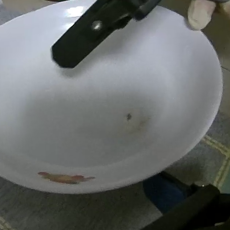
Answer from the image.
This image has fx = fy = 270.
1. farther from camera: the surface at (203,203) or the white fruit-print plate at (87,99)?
The white fruit-print plate at (87,99), by depth.
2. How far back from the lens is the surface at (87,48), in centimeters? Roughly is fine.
I'd say 15 centimeters.
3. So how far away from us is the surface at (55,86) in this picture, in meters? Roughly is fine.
Close to 0.21 meters.
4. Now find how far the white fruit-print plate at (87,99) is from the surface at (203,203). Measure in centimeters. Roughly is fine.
About 14 centimeters apart.
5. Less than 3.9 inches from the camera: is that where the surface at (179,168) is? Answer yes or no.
no
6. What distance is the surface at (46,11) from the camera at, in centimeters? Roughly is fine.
21 centimeters, roughly.
